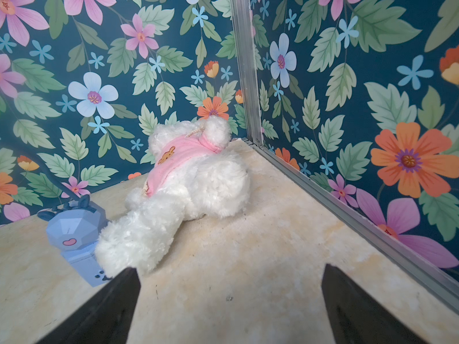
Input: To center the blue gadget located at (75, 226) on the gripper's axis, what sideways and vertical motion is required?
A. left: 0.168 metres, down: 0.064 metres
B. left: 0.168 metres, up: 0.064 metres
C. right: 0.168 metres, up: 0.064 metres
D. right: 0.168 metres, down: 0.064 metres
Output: A
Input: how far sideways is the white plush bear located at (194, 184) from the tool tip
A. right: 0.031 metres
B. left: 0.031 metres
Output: B
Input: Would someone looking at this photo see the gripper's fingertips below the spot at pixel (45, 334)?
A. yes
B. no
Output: B
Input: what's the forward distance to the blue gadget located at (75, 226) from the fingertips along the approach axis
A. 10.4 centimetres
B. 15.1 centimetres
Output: A
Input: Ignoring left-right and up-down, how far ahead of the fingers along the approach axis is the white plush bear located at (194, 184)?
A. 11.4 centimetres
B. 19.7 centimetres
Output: A
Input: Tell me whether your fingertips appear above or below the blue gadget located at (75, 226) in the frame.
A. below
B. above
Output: A
